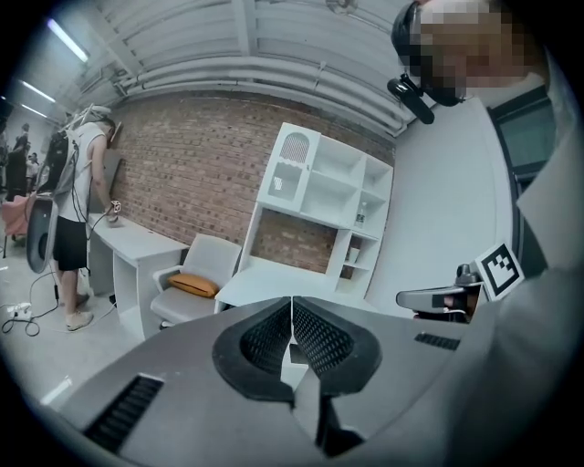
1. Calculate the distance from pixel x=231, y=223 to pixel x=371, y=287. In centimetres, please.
It's about 157.0 centimetres.
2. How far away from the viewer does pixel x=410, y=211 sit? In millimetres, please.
Looks like 1071 millimetres.
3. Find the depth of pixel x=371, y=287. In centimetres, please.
Roughly 129.7 centimetres from the viewpoint.
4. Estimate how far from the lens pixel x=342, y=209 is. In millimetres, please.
Approximately 1161 millimetres.
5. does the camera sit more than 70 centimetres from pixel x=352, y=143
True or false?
True
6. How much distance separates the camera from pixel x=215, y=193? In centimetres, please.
I'd say 116.4 centimetres.
